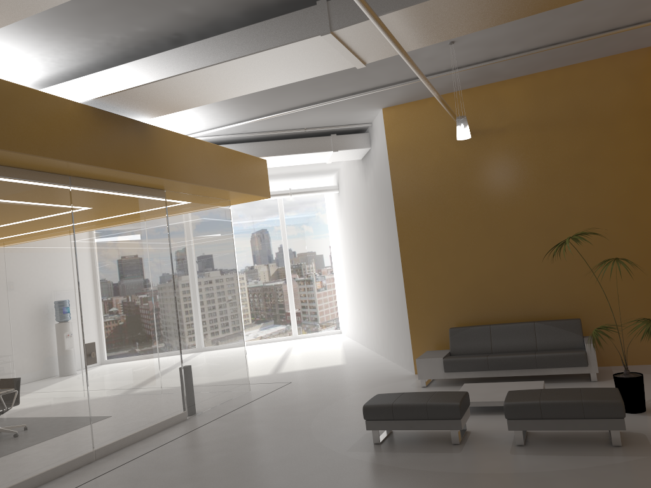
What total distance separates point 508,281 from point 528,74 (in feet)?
10.5

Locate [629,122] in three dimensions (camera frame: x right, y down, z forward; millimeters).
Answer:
(4393, -1749, 8141)

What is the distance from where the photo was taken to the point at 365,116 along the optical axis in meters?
9.96

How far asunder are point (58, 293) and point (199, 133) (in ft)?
14.1

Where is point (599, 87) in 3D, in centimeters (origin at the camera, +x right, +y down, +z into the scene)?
(404, -231, 829)

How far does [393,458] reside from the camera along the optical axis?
5296mm

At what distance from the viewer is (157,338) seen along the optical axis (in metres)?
7.63

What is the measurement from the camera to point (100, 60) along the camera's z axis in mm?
6408

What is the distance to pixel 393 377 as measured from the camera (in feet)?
30.5

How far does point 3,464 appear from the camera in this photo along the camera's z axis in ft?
17.7

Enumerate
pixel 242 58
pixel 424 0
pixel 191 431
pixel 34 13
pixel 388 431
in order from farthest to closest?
pixel 191 431 > pixel 388 431 > pixel 242 58 > pixel 424 0 > pixel 34 13

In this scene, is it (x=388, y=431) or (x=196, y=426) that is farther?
(x=196, y=426)

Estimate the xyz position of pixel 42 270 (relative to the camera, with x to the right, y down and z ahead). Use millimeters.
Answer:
(-3053, 285, 6092)

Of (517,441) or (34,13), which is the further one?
(517,441)

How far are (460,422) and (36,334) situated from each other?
443cm

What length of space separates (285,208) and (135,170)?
1054cm

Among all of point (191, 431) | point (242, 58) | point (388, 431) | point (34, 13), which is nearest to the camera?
point (34, 13)

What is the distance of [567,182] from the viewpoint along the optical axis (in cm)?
846

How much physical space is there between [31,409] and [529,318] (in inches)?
267

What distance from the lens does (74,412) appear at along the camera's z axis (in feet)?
20.4

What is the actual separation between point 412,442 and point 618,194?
500 centimetres

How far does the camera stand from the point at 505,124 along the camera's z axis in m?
8.81

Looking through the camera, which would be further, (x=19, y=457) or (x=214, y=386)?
(x=214, y=386)
